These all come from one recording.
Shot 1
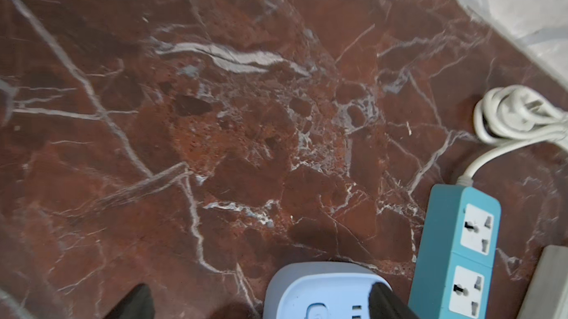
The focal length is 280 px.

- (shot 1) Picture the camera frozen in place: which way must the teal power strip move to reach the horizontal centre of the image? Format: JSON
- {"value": "left"}
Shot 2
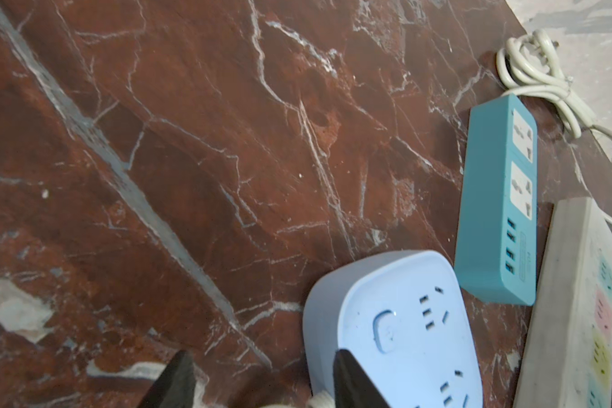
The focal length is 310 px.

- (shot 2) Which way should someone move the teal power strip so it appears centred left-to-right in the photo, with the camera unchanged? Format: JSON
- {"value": "left"}
